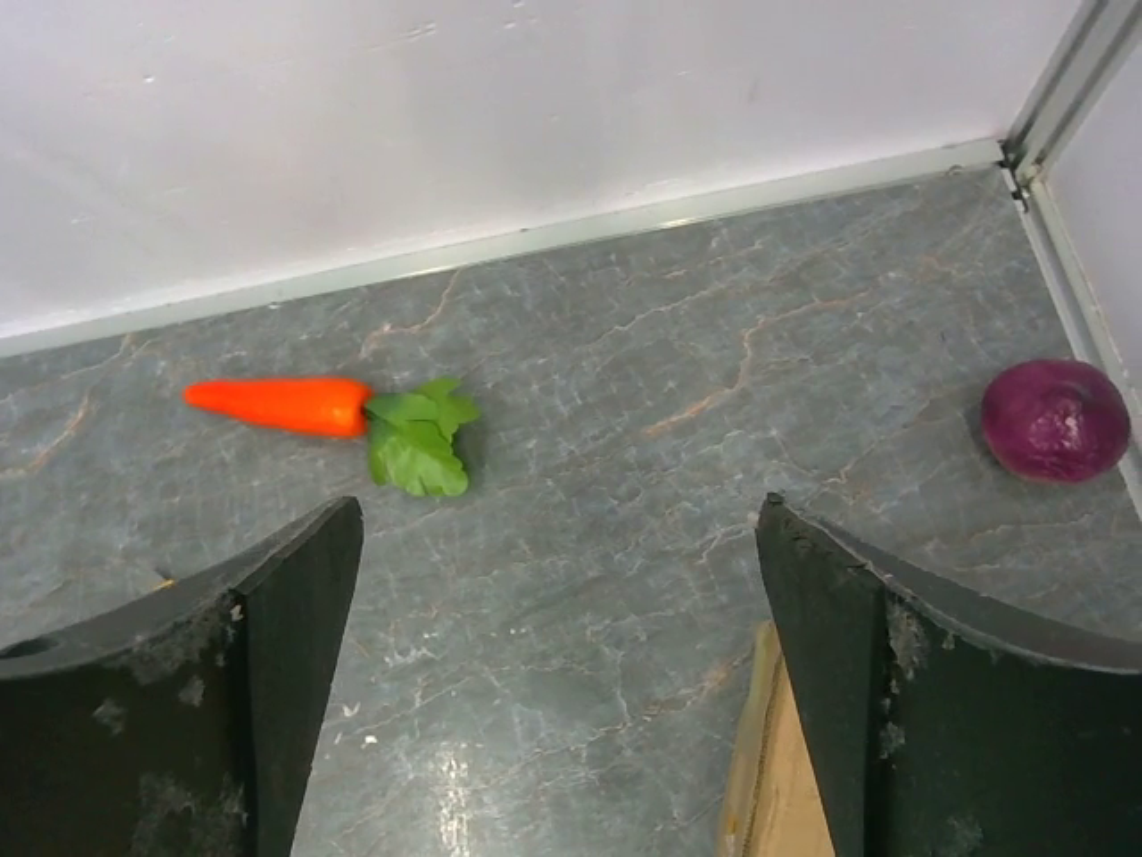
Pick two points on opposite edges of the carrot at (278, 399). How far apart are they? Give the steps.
Actual span ≈ 3.7 cm
Opposite edges: (278, 379), (278, 427)
Span in pixels = 427 - 379 = 48 px
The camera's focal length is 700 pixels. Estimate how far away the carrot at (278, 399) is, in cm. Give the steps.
Distance = focal length × actual span / span in pixels = 700 × 3.7 / 48 = 54.0 cm
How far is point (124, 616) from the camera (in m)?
0.087
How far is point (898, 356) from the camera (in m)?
0.482
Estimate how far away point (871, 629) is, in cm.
9.7
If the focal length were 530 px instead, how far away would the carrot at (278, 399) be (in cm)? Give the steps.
Distance = focal length × actual span / span in pixels = 530 × 3.7 / 48 = 40.9 cm
